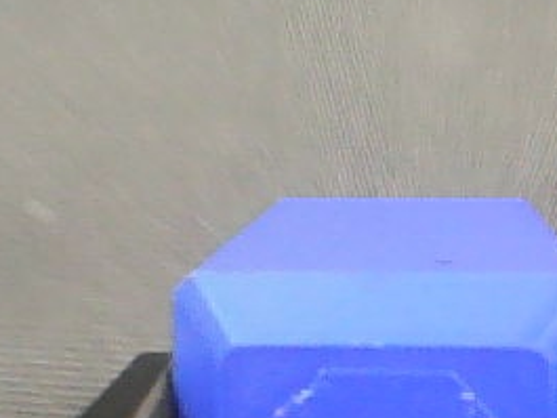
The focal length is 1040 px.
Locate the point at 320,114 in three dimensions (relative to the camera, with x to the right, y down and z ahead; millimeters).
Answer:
(12, -28, 302)

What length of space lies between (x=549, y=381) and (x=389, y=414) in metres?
0.016

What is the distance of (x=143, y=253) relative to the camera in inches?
11.74

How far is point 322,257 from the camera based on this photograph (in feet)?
0.413

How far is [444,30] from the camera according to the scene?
30.4 centimetres

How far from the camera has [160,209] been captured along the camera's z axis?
301 mm

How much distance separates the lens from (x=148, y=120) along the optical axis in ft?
1.010

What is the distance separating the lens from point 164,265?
296 millimetres

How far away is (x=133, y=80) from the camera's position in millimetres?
311

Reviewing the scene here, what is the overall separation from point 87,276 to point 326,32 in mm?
99

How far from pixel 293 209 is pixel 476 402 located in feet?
0.248

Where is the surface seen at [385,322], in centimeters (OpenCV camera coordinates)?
(1.1, 1.1, 10.4)

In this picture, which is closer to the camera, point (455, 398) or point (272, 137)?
point (455, 398)

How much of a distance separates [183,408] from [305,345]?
1.6 centimetres

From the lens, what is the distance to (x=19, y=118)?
31.2 centimetres

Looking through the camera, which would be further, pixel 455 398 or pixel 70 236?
pixel 70 236

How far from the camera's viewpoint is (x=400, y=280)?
11.3 cm

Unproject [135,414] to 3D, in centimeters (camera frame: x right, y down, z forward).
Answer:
(-1.3, 2.0, 10.2)

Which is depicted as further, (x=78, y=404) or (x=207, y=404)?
(x=78, y=404)

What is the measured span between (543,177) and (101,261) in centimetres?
12.7
